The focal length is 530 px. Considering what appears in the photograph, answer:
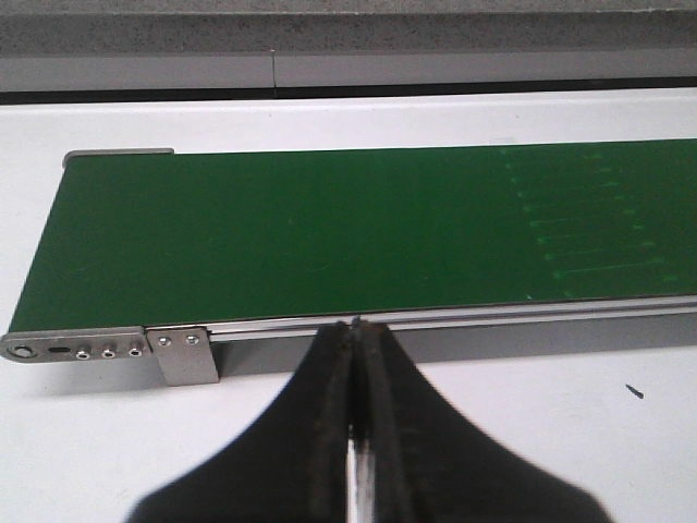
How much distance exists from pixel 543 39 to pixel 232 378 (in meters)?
0.464

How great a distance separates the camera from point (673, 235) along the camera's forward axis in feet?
1.283

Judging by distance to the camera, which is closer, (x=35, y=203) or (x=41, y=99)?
(x=35, y=203)

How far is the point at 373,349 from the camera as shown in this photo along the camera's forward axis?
104 millimetres

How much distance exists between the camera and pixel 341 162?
418 mm

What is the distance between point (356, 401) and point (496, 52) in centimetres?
54.4

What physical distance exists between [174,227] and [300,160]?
10.9cm

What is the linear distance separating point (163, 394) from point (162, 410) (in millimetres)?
11

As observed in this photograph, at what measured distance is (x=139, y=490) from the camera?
323 mm

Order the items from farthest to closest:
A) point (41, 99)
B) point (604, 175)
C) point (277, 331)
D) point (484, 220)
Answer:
point (41, 99) → point (604, 175) → point (484, 220) → point (277, 331)

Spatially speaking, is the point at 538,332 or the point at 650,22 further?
the point at 650,22

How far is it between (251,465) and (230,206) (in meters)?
0.328

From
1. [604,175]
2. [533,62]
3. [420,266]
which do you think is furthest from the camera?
[533,62]

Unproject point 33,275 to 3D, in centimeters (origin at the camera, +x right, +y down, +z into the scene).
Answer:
(-19.6, 2.3, 33.4)

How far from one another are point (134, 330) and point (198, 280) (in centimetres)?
4.8

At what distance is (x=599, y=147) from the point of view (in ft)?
1.489

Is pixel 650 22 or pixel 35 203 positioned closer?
pixel 35 203

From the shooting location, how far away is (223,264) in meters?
0.349

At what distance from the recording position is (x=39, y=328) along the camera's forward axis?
0.310m

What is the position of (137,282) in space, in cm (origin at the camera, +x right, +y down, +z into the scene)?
(-13.2, 2.8, 33.5)

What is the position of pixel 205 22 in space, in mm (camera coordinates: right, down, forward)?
(-136, -203, 507)

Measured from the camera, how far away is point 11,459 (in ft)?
1.071

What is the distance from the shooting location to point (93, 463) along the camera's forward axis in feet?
1.083
